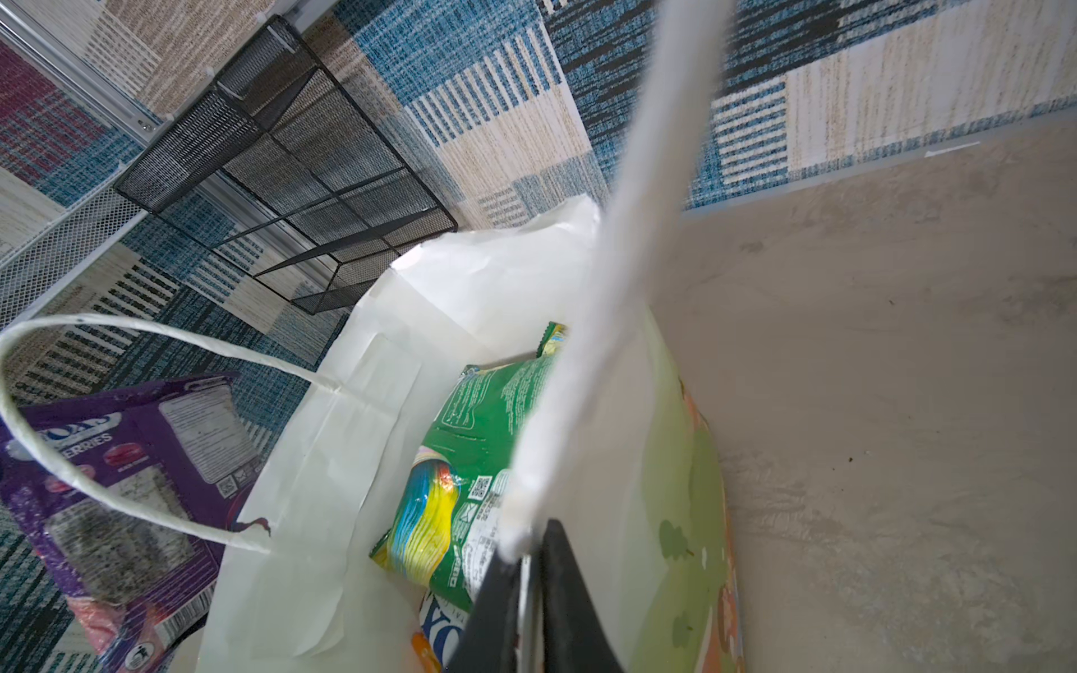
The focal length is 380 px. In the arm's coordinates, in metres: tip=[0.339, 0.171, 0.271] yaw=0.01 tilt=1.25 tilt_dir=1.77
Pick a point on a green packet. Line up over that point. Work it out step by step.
Green packet: at (439, 543)
Going straight down, the gripper lands at: (707, 643)
Error right in the image ≈ -0.084 m
Error up in the image ≈ 0.026 m
Image right, in the arm's axes = (cos(yaw), sin(yaw)) = (cos(0.01), sin(0.01)) = (1.000, 0.010)
Image up, in the arm's axes = (-sin(yaw), cos(yaw)) = (-0.010, 1.000)
Move = error right · image right + error up · image up = -0.084 · (1.000, 0.010) + 0.026 · (-0.010, 1.000) = (-0.084, 0.025) m
Target = tip + move = (0.339, 0.171) + (-0.084, 0.025) = (0.255, 0.196) m
Distance to move = √((-0.084)² + 0.025²) = 0.088 m
Lined up before the move (within 0.02 m)? 0.088 ≥ 0.02, so no
